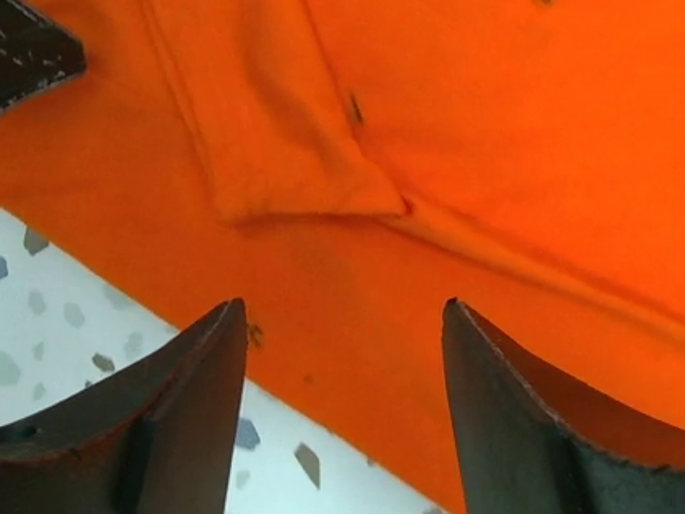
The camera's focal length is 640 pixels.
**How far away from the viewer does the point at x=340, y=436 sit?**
Around 24.9 centimetres.

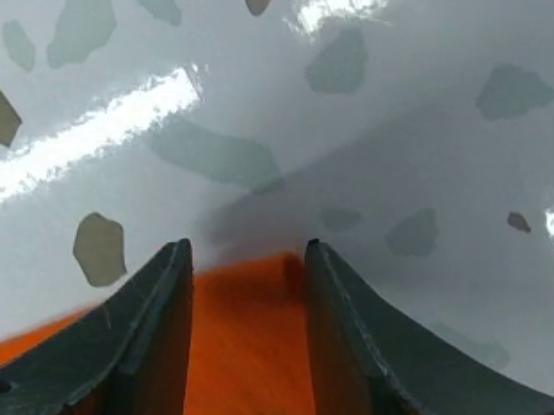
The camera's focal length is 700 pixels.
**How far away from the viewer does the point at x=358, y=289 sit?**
Around 11.3 centimetres.

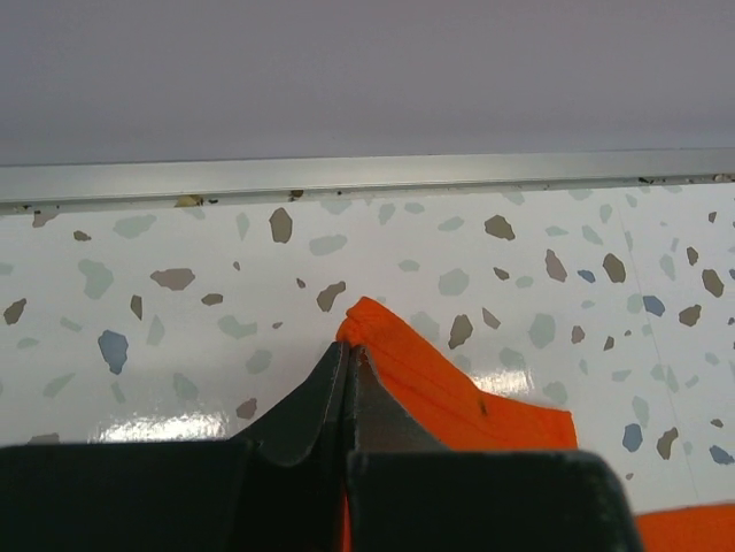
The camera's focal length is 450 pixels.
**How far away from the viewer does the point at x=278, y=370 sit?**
Around 22.5 centimetres.

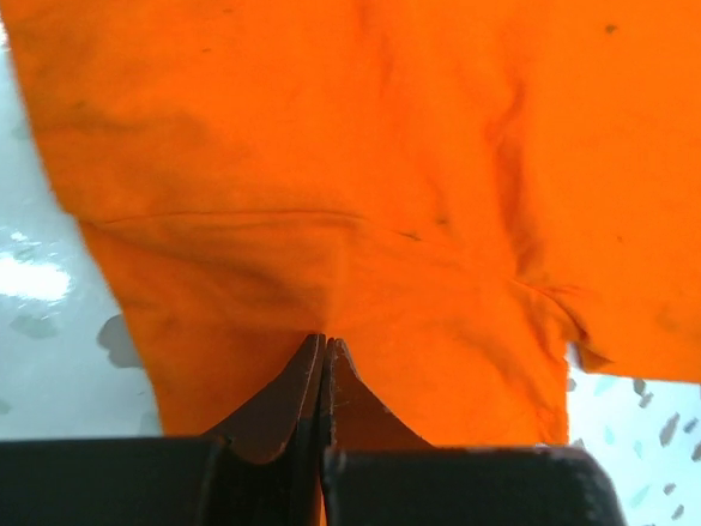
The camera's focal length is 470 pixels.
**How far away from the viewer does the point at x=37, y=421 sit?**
Around 13.9 centimetres.

